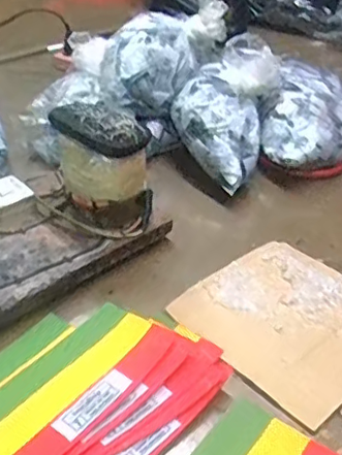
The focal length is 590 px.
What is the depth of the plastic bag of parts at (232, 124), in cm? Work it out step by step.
Opposite edges: (280, 61), (190, 155)
True size ~ 15.1 cm
Size in pixels = sqrt((280 - 190)**2 + (155 - 61)**2) = 130 px
Distance = focal length * true size / size in pixels = 590 * 15.1 / 130 = 68.5 cm
